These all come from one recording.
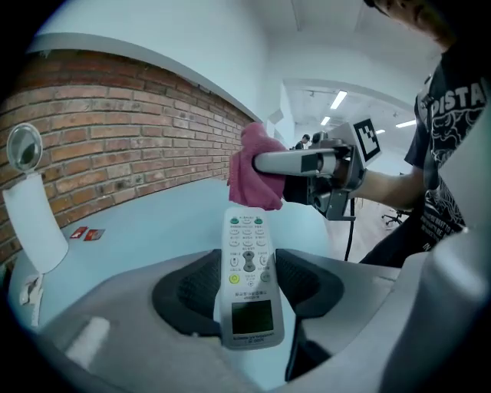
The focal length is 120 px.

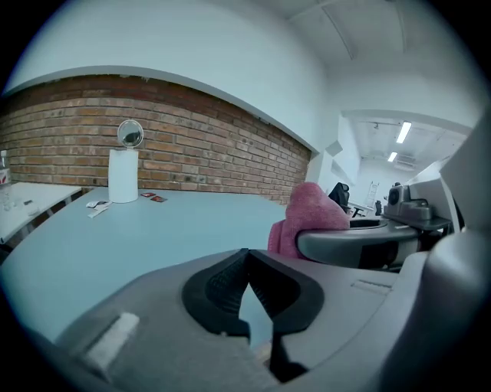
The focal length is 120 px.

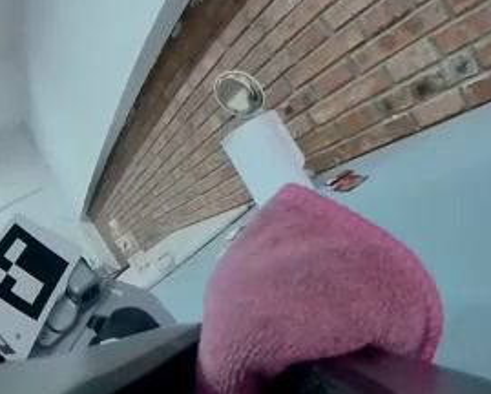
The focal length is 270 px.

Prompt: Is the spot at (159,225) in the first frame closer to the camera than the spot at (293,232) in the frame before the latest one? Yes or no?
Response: No.

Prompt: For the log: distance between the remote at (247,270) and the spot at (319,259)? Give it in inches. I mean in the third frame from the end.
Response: 2.1

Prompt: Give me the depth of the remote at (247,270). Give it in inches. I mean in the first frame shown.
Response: 3.1

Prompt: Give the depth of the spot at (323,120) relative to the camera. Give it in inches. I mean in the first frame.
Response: 138.4

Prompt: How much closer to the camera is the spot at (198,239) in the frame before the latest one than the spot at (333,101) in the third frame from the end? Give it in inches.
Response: 82.0

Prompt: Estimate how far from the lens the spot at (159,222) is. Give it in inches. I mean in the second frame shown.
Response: 12.5

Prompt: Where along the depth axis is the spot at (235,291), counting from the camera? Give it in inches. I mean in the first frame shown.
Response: 2.8

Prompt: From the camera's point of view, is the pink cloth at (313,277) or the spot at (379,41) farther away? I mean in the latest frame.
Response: spot at (379,41)

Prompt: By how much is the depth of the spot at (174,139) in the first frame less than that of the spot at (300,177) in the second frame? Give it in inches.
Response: 36.2

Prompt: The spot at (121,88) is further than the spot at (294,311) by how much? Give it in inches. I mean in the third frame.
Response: 39.0

